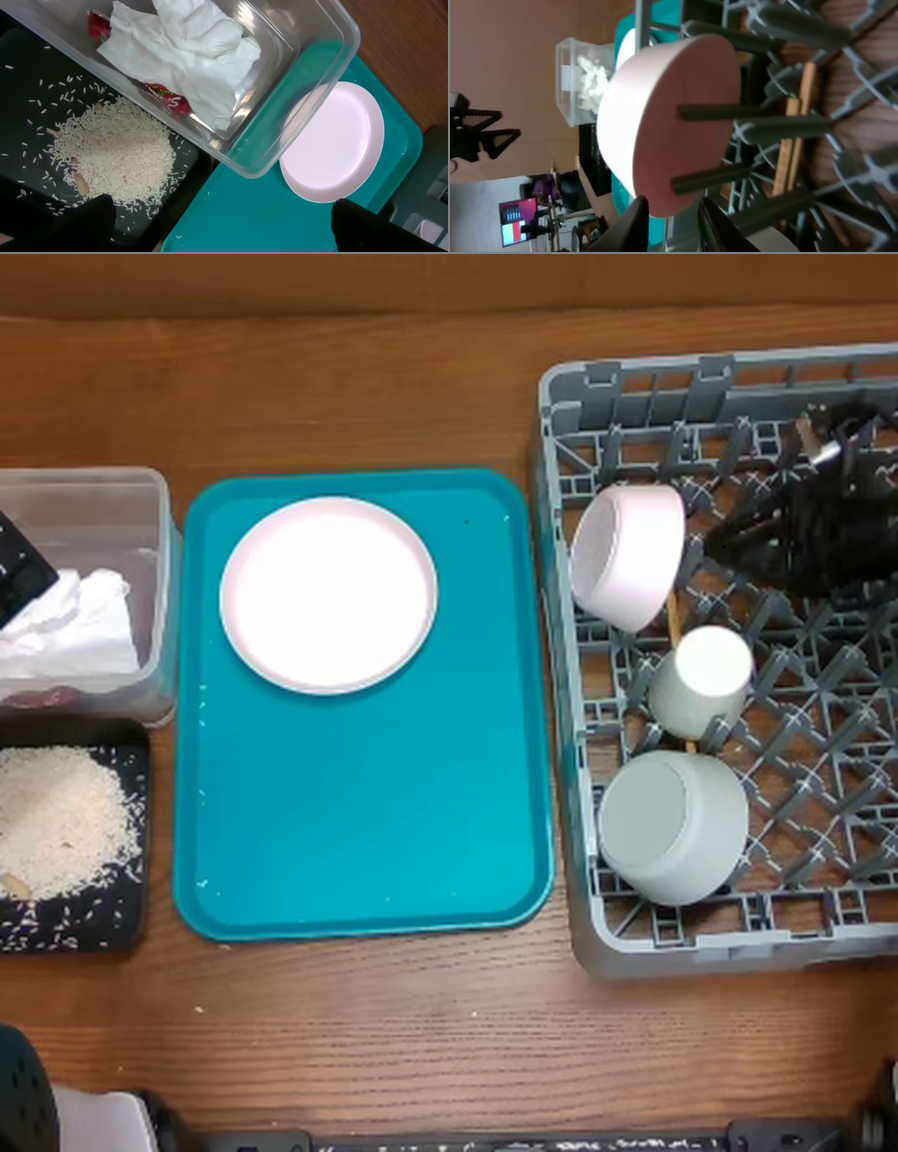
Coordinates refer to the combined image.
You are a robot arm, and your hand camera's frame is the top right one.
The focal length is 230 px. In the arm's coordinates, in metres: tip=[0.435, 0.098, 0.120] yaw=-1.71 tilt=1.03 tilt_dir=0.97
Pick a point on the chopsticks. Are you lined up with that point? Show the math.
Chopsticks: pixel (784, 159)
Going straight down, the gripper lands at: (813, 170)
Offset right in the picture: about -0.007 m
Offset up in the picture: about 0.009 m
Picture right, in the arm's axes = (cos(yaw), sin(yaw)) = (cos(-1.71), sin(-1.71)) = (-0.139, -0.990)
Picture up, in the arm's axes = (-sin(yaw), cos(yaw)) = (0.990, -0.139)
Move = offset right * picture right + offset up * picture up = -0.007 * (-0.139, -0.990) + 0.009 * (0.990, -0.139) = (0.010, 0.006) m
Target = tip + move = (0.435, 0.098) + (0.010, 0.006) = (0.445, 0.104) m
Length of the move = sqrt(0.010^2 + 0.006^2) = 0.012 m
Lined up (within 0.02 m)? 0.012 < 0.02, so yes
